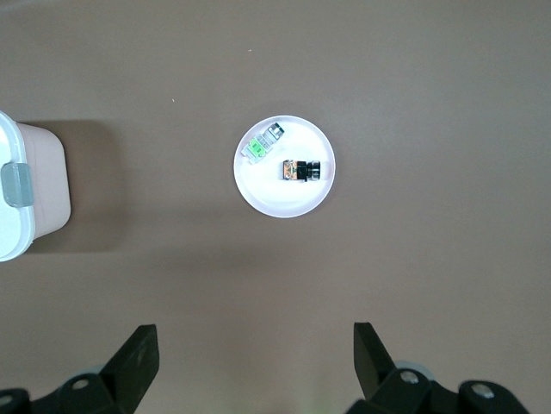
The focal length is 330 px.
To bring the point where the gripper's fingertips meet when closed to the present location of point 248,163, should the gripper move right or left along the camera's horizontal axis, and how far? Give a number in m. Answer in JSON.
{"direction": "left", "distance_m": 0.043}

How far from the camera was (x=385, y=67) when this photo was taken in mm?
586

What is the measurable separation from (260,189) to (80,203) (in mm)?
358

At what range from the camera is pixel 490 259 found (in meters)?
0.625

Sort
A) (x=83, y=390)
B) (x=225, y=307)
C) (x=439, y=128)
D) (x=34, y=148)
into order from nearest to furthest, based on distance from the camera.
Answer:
(x=83, y=390)
(x=34, y=148)
(x=439, y=128)
(x=225, y=307)

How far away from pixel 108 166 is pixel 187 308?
1.048 feet

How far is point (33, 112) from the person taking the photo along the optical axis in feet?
2.067

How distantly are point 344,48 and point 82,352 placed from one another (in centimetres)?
80.0

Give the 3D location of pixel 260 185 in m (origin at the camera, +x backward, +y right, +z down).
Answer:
(-0.627, -0.032, -0.042)

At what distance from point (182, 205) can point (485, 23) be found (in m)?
0.629

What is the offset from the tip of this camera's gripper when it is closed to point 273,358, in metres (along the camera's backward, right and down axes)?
(-0.514, 0.002, 0.246)

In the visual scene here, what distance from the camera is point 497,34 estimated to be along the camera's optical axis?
22.39 inches

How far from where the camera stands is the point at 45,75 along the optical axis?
61.8 centimetres

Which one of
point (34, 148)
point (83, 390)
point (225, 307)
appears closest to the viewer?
point (83, 390)

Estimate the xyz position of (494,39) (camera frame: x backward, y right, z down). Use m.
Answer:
(-0.570, 0.375, -0.292)

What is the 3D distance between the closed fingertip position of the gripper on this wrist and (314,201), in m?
0.464

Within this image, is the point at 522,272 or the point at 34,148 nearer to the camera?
the point at 34,148

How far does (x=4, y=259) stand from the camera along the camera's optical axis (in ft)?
1.692

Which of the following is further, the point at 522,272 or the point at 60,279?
the point at 60,279

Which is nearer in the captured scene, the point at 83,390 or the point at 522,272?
the point at 83,390

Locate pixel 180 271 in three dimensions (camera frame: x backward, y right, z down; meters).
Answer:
(-0.661, -0.193, 0.125)

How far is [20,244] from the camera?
509 millimetres

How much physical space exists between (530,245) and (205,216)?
616 millimetres

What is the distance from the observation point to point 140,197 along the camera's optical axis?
25.35 inches

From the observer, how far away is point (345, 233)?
633 mm

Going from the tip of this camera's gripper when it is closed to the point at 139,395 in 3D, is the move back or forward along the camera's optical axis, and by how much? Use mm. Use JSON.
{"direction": "back", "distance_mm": 35}

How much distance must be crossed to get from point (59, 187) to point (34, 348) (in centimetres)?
37.0
